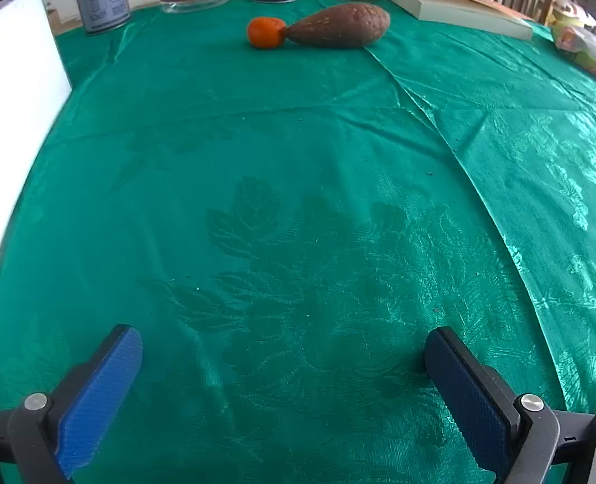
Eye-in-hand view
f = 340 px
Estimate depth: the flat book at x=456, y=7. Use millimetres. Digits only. 319
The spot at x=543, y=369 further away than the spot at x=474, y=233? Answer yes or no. no
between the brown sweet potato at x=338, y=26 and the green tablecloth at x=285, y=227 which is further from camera brown sweet potato
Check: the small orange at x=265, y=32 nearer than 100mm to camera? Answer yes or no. no
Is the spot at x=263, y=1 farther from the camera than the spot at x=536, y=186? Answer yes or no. yes
